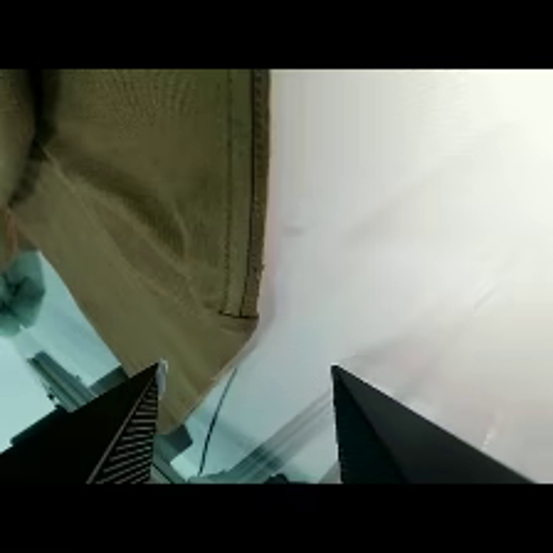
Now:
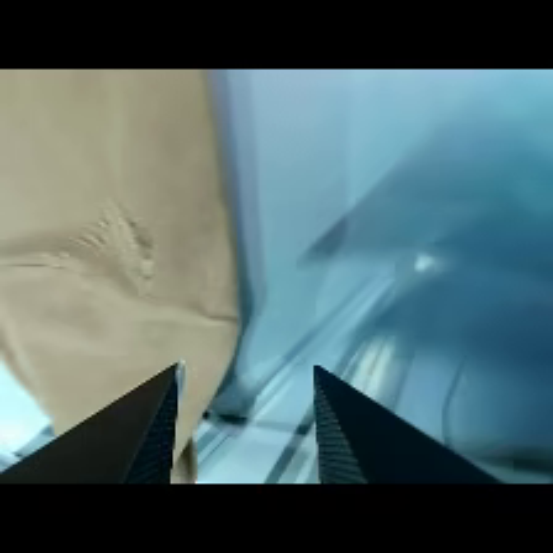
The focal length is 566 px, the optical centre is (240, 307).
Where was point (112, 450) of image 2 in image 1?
on the gripper
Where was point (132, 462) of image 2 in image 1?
on the gripper
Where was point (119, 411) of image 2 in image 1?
on the gripper
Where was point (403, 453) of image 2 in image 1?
on the gripper
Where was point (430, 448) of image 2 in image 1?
on the gripper
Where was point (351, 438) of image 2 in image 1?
on the gripper
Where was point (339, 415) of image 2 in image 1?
on the gripper
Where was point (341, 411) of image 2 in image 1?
on the gripper
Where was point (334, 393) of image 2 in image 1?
on the gripper
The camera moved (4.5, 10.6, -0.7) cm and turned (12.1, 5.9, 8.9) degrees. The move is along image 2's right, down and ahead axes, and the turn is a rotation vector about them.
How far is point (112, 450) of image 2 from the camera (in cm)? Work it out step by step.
Match in image 1: it moves with the camera, so can't triangulate
Estimated depth ≈ 11.2 cm
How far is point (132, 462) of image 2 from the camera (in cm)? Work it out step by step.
Match in image 1: it moves with the camera, so can't triangulate
Estimated depth ≈ 11.9 cm
